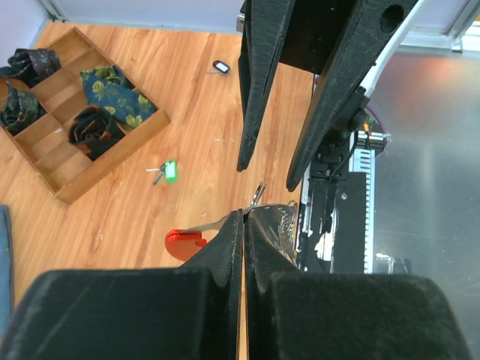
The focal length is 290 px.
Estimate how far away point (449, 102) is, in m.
0.597
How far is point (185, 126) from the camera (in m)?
0.618
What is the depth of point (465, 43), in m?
0.646
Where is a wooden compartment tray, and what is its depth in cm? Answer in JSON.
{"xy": [67, 172], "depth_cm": 59.1}
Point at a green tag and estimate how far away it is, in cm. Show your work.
Location: (170, 165)
Edges: (171, 160), (171, 183)
Apparent span = 183 - 160 = 23 px
Physical span ~ 4.6 cm
Depth = focal length * physical span / apparent span = 290 * 4.6 / 23 = 58.0 cm
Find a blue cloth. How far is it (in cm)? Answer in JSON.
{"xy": [5, 225], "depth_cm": 54.8}
